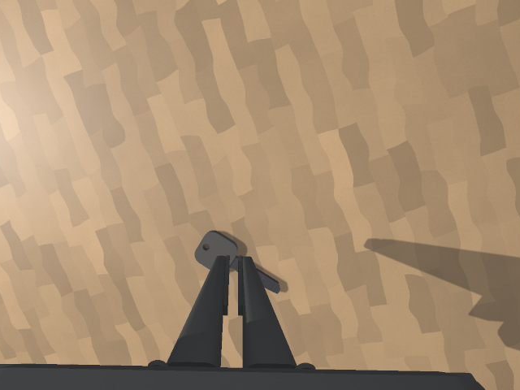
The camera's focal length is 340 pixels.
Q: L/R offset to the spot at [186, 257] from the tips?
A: Left: 0.028 m
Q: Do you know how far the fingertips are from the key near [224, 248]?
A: About 0.045 m
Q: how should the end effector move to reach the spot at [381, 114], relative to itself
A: Right: 0.072 m; up: 0.050 m; forward: 0.051 m
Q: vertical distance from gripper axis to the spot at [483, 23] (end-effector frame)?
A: Up: 0.090 m
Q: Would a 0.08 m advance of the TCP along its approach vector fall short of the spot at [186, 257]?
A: No
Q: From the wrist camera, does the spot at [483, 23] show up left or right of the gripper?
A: Right
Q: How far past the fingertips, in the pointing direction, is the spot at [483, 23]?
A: About 0.056 m
